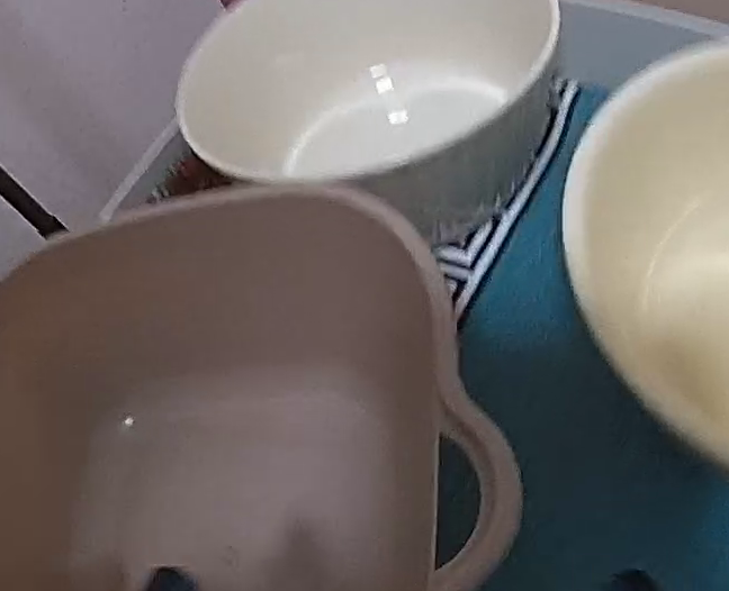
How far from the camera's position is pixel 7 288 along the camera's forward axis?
6.73 inches

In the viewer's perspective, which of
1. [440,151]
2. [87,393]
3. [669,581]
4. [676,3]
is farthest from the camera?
[676,3]

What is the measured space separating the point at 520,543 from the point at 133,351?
119mm

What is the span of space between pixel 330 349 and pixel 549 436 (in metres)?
0.059

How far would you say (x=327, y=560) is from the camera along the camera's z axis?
6.29 inches

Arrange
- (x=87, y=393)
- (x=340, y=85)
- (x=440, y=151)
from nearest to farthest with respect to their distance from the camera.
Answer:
(x=440, y=151) → (x=87, y=393) → (x=340, y=85)

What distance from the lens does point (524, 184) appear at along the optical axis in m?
0.198

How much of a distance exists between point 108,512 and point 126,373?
0.041m

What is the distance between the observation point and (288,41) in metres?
0.220

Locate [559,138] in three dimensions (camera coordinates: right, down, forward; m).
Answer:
(0.059, -0.050, 0.204)

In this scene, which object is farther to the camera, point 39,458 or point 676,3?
point 676,3

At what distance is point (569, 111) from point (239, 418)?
0.450ft

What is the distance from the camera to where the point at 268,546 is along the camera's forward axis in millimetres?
167

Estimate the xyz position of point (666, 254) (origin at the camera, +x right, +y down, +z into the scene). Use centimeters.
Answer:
(7.3, -1.2, 15.8)

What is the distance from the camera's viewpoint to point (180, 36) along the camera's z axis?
721 mm

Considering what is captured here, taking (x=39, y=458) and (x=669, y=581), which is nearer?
(x=669, y=581)

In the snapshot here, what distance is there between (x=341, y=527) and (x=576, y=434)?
62 mm

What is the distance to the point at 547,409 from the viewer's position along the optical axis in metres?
0.162

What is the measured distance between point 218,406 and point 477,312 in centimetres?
7.7

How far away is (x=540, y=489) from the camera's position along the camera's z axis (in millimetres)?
153

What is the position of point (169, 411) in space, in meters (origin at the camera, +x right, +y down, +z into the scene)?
(-0.058, 0.033, 0.197)

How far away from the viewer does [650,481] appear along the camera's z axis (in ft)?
0.475
